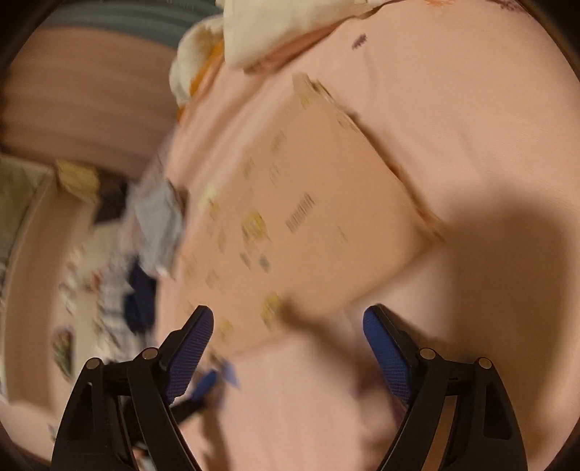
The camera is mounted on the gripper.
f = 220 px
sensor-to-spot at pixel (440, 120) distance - 86 mm
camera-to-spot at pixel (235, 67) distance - 272 mm
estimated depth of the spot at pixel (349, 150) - 133 mm
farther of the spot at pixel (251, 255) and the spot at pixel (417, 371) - the spot at pixel (251, 255)
